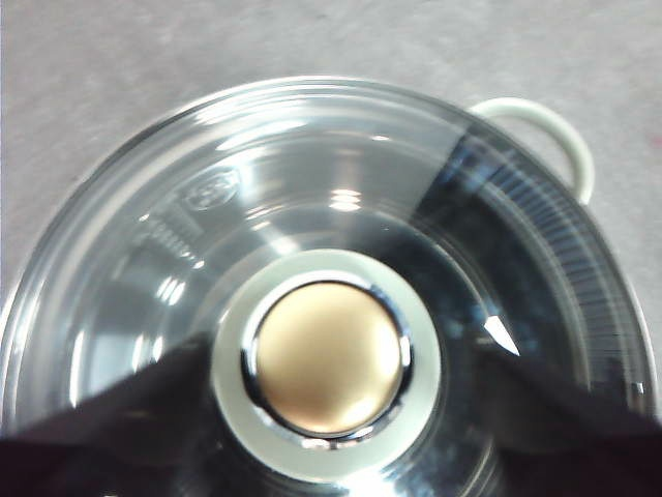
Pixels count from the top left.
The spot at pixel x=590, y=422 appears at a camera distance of 8.2 centimeters.
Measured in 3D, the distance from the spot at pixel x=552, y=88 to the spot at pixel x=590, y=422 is 35.3 centimeters.
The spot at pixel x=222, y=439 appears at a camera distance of 12.4 centimeters.
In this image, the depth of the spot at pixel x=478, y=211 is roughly 18.7 centimeters.
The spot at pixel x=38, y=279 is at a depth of 14.6 centimeters.
